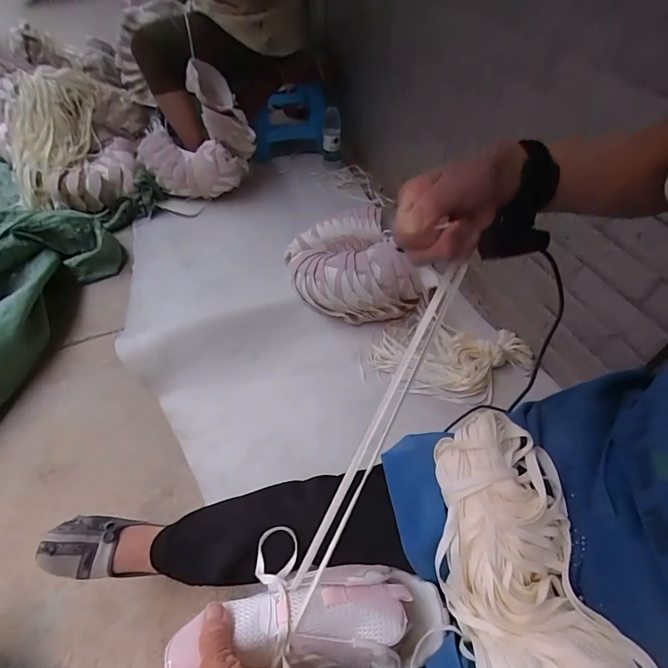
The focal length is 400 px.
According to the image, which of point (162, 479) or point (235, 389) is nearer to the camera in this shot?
point (162, 479)

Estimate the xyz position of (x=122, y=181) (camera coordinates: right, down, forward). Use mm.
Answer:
(-696, -498, 1394)

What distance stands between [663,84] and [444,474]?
0.615 meters

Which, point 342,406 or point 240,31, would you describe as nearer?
point 342,406

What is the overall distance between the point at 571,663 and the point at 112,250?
4.566 ft

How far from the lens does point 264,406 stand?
90.9 cm

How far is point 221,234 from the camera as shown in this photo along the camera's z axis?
1.410 metres

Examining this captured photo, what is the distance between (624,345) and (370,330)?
0.530m

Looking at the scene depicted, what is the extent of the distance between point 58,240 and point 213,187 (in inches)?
19.34

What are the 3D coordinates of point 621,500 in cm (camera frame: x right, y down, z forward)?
(23.2, 13.5, 29.9)

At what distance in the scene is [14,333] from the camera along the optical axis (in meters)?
0.965

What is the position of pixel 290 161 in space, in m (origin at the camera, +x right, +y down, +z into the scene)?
(-0.161, -0.644, 1.561)

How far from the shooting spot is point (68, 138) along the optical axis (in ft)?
4.516

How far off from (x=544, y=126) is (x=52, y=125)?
1.473 metres

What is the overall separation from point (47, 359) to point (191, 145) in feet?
3.042

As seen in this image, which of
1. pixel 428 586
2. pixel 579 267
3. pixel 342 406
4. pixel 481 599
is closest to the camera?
pixel 481 599

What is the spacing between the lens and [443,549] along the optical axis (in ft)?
1.142

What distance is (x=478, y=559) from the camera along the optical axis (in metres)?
0.335

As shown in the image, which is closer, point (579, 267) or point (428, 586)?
point (428, 586)

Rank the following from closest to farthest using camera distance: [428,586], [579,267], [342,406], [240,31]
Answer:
[428,586]
[579,267]
[342,406]
[240,31]

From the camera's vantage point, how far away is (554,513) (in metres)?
0.327

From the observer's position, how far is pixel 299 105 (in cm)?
184.2

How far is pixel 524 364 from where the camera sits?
2.978 ft
